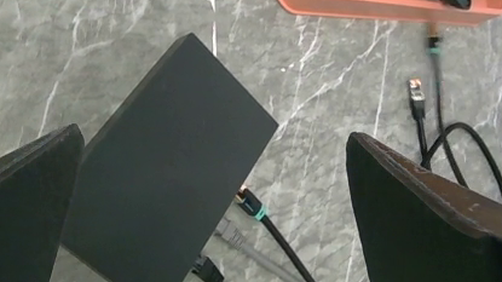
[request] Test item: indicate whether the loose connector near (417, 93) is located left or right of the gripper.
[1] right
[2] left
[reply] 1
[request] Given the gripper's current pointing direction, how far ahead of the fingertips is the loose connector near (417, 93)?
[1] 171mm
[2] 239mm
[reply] 2
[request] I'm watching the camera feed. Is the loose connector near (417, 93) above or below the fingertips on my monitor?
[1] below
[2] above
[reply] 2
